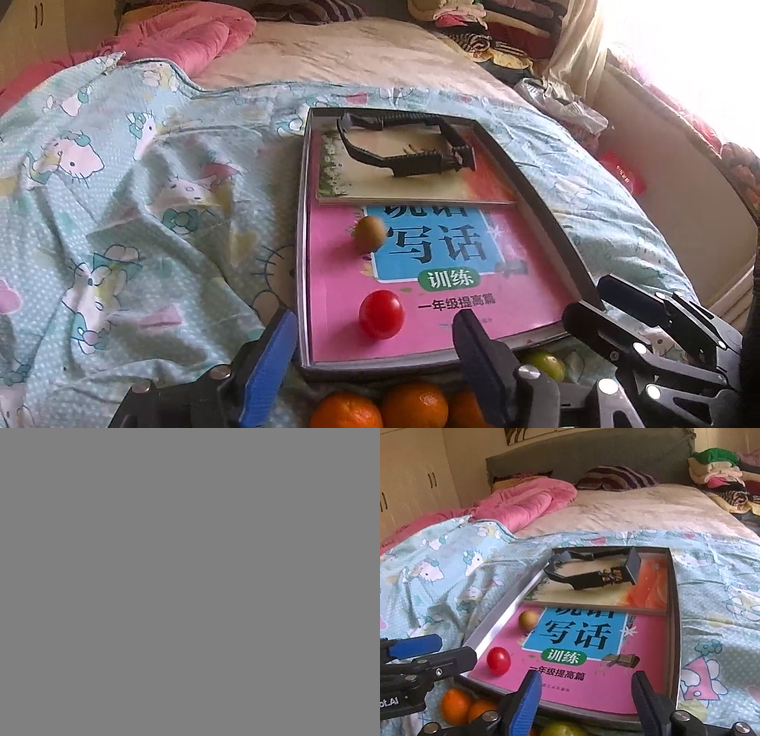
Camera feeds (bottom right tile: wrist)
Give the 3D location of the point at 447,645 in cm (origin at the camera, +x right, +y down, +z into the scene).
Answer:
(-18.7, 8.6, 27.3)

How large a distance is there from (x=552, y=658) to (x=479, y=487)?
285.5cm

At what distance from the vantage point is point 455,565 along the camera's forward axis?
47.7 centimetres

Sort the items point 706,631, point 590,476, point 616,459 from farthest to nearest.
1. point 616,459
2. point 590,476
3. point 706,631

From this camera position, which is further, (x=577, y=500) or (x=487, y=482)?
(x=487, y=482)

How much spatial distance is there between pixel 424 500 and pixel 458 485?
1.897 feet

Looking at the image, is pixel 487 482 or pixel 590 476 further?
pixel 487 482

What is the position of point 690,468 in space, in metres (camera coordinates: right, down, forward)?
(1.032, -1.093, 1.504)

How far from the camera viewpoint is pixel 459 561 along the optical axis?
492 millimetres

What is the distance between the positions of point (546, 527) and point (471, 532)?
25.4 centimetres

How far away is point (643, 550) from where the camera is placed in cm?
36.0

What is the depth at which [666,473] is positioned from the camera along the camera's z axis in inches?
63.62

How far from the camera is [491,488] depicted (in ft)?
7.352

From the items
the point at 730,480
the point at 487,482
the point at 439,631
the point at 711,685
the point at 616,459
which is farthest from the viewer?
the point at 487,482

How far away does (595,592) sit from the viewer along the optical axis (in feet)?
0.969

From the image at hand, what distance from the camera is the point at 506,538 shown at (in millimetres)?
642

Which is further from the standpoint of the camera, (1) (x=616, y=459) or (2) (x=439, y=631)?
(1) (x=616, y=459)

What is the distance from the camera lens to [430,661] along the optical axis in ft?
0.373

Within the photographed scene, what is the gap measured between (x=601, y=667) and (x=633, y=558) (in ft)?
0.586

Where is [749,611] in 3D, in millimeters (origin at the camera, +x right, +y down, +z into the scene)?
(233, 27, 201)

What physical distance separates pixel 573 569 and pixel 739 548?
379 millimetres

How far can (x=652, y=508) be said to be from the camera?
0.757 m

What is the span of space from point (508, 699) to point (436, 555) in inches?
20.32
